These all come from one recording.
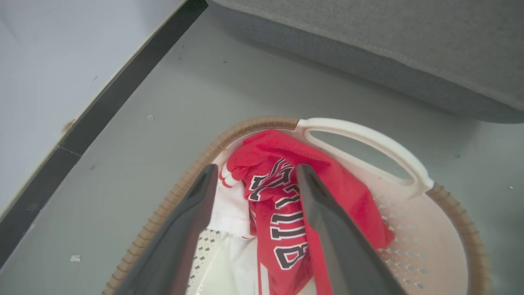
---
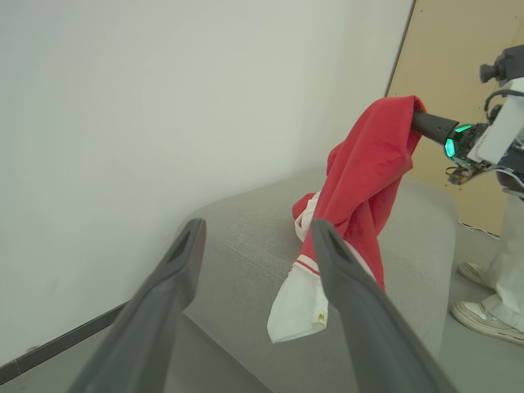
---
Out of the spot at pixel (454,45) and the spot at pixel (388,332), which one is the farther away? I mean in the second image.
The spot at pixel (454,45) is farther.
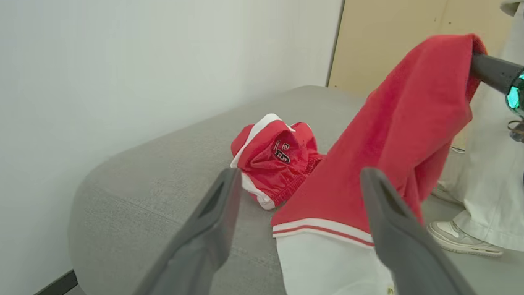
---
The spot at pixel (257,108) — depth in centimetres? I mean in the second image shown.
About 77.9 cm.
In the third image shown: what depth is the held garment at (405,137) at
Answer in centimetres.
The held garment at (405,137) sits about 24.8 cm away.
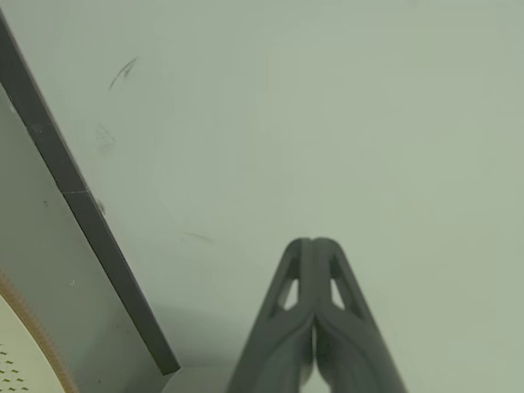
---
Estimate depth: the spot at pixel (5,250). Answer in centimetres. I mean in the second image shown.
Its depth is about 43.8 cm.
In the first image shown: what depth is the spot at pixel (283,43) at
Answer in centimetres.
Somewhere near 25.8 cm.
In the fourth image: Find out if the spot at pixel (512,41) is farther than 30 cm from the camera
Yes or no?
Yes.
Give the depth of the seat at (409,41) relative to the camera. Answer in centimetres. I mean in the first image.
The camera is 18.9 cm from the seat at (409,41).
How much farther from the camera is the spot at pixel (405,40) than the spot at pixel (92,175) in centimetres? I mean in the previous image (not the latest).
81.0 cm more distance.
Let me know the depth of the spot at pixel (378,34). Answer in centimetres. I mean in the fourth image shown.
It's about 47.5 cm away.
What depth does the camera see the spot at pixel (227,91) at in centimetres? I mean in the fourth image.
Its depth is about 55.3 cm.
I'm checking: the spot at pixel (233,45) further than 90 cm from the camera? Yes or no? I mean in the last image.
No.
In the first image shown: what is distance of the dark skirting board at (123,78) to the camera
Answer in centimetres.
I'd say 36.4 cm.
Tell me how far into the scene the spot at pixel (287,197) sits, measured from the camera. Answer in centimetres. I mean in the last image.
61.9 cm from the camera.
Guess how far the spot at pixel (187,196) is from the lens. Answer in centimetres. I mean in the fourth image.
It's roughly 65.7 cm from the lens.
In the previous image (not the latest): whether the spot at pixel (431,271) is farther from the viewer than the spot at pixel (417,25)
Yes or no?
No.
